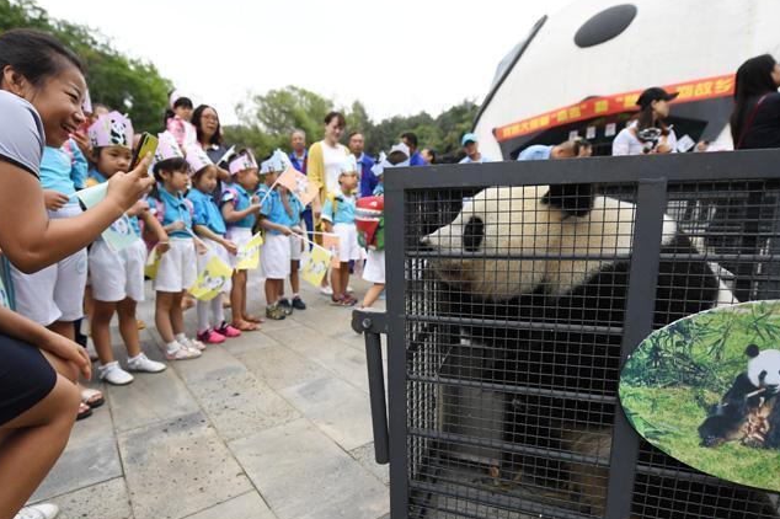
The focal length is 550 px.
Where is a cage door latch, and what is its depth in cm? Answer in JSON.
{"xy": [375, 378], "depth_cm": 136.6}
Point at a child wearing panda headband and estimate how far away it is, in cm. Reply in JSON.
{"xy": [118, 263], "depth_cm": 247.2}
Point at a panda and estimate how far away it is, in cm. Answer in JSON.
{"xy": [570, 362], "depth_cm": 127.7}
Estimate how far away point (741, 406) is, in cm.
106.9
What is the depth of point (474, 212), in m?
1.399
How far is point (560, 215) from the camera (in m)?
1.248
